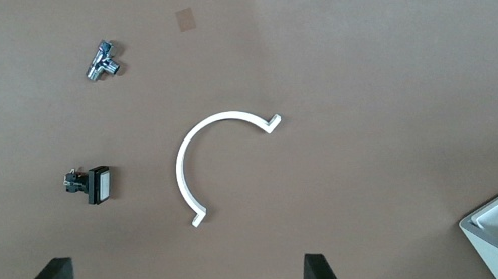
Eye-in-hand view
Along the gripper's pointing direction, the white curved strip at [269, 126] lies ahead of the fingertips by 38.4 cm.
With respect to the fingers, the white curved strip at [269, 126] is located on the right.
